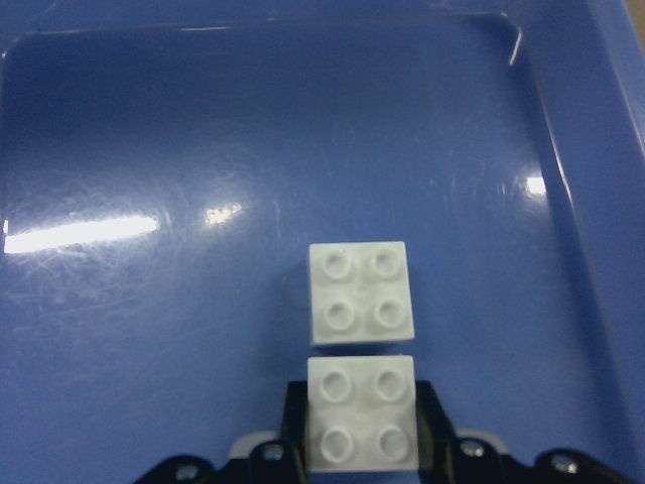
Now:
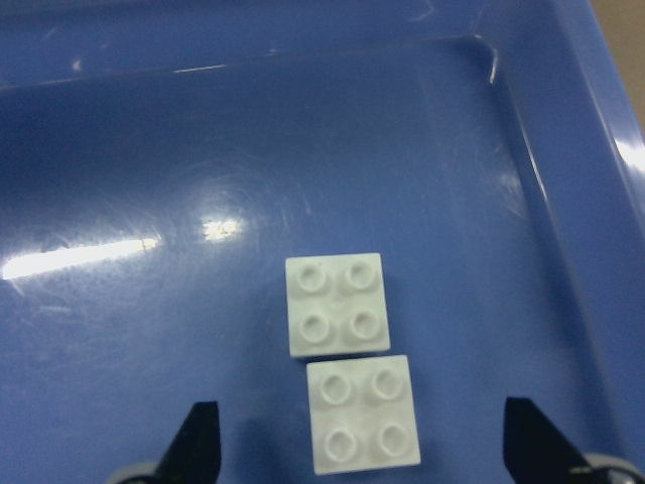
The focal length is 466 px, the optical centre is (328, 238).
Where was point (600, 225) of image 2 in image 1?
[623, 217]
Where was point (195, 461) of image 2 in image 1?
on the gripper
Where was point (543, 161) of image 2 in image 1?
[566, 150]
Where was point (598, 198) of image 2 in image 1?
[623, 189]
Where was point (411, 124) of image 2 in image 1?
[433, 106]
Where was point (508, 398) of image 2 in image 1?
moved
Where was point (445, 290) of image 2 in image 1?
[465, 279]
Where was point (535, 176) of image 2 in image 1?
[556, 165]
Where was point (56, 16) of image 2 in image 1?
out of view
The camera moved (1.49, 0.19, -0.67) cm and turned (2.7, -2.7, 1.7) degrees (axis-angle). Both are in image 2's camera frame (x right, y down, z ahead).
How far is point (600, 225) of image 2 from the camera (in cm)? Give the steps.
Same point in image 1: (623, 217)
Lens distortion: small
With the camera's turn undone = (623, 217) rotated by (-2.7, 2.7, -1.7) degrees = (654, 229)
Parallax in x = 654 - 600 = 54 px
Pixels from centre = 654 - 328 = 326 px
Depth = (focal length * move right - pixels from centre * move ahead) / parallax = (466 * 1.49 - 326 * (-0.67)) / 54 = (694.34 - (-218.42)) / 54 = 912.76 / 54 = 16.9 cm
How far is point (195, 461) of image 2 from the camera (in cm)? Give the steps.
Same point in image 1: it moves with the camera, so can't triangulate
Depth: about 11.8 cm
